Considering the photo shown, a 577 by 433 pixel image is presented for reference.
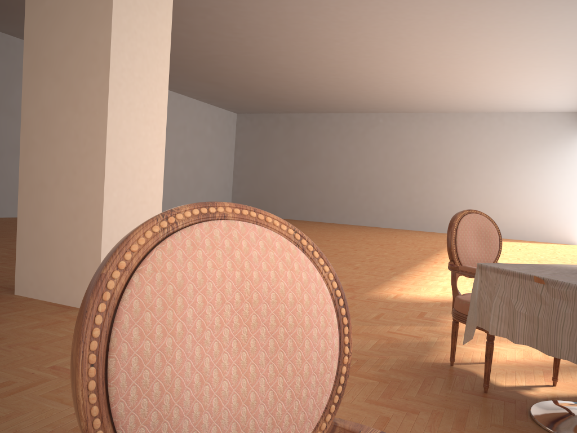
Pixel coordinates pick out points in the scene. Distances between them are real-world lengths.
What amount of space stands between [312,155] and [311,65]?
6.94 m

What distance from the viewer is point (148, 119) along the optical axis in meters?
3.95

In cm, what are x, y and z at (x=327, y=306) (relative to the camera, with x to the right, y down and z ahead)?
(5, 12, 71)

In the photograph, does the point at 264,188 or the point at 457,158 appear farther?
the point at 264,188

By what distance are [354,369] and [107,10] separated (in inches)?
116

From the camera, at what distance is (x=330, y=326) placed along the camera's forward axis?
0.71 metres

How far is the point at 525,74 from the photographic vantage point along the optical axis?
37.1 ft

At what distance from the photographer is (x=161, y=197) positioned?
164 inches

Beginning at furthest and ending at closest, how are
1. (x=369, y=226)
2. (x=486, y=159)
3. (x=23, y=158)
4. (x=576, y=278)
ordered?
(x=369, y=226), (x=486, y=159), (x=23, y=158), (x=576, y=278)

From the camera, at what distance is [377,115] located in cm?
1755

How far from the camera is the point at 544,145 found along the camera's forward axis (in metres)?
15.4

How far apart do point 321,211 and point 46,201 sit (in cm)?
1499

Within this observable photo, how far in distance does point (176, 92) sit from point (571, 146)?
40.8ft

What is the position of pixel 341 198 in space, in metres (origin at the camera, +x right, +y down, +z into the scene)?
(1.94, -0.87, 18.17)

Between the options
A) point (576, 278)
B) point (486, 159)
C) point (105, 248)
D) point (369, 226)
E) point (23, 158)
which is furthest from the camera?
point (369, 226)

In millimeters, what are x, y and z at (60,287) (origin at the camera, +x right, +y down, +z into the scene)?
(-1727, 490, 3787)

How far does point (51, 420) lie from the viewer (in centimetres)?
196

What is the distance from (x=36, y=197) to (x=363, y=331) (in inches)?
106

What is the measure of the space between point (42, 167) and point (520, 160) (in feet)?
49.5

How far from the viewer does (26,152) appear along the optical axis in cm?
390

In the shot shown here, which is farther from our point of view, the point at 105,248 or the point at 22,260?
the point at 22,260

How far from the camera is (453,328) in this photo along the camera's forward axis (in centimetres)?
294

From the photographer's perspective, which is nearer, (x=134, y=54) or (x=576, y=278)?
(x=576, y=278)
